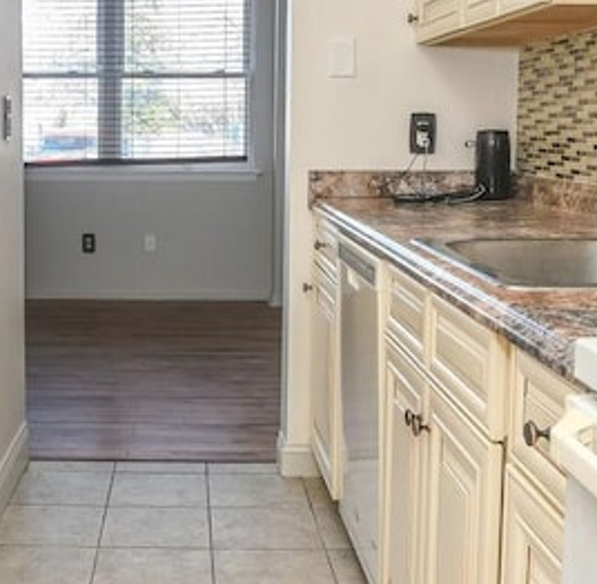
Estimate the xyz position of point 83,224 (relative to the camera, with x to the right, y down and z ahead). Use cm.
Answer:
(-126, -42, 647)

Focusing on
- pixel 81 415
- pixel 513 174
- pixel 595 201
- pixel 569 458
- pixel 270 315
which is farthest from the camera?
pixel 270 315

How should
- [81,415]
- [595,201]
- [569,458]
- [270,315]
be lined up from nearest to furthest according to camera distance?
[569,458]
[595,201]
[81,415]
[270,315]

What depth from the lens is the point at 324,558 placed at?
271 centimetres

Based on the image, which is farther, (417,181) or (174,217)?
(174,217)

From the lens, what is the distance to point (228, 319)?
591cm

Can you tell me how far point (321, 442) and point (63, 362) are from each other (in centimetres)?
215

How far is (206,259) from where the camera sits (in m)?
6.50

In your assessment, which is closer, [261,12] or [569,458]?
[569,458]

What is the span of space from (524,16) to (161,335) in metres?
3.55

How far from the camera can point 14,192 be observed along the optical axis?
3.25 meters

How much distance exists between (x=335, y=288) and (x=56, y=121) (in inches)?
160

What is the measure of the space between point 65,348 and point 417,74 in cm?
265

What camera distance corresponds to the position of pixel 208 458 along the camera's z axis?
11.6ft

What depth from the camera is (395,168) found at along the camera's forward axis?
3232 mm

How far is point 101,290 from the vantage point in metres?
6.56

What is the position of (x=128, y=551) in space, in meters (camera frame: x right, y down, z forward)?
(-0.42, 0.65, 2.79)

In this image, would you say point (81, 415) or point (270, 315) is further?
point (270, 315)

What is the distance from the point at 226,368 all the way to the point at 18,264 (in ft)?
5.19

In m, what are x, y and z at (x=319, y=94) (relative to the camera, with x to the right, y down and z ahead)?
(0.07, -0.61, 3.20)

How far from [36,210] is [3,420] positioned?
3.48m

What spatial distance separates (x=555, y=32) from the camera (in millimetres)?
2641

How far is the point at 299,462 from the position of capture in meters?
3.36
